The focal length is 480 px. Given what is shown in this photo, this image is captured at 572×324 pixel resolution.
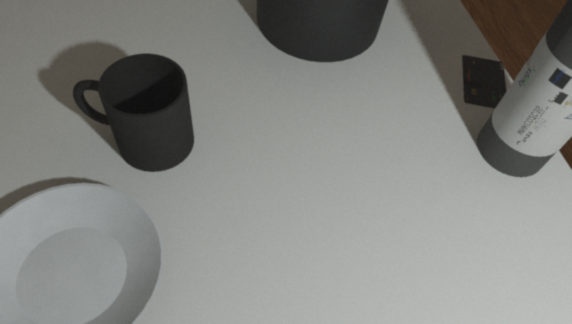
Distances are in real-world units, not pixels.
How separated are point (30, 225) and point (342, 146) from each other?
0.318m

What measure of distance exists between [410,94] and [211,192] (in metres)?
0.271

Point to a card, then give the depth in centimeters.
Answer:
(483, 81), 60.2 centimeters

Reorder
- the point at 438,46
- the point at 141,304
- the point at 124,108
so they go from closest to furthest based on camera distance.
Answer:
the point at 141,304 → the point at 124,108 → the point at 438,46

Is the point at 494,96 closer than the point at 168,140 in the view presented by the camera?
No

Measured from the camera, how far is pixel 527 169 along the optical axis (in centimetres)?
51.0

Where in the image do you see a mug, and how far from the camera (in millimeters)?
(144, 94), 502 millimeters

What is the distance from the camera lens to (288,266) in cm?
44.3

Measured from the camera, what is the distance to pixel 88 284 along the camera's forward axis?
41.6 centimetres

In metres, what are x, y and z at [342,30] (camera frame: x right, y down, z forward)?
(0.066, -0.154, 0.558)

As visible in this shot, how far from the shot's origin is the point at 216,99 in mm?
552

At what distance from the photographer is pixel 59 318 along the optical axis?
0.398 metres

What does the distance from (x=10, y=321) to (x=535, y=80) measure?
498 mm

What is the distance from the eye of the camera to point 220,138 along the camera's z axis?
1.707ft

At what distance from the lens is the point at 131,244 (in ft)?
1.428

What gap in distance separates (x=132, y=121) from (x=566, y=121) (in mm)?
396

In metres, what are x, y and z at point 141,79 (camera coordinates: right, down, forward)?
(-0.146, -0.083, 0.485)

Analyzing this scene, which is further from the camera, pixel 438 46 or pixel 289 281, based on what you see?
pixel 438 46

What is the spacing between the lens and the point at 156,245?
42.1cm
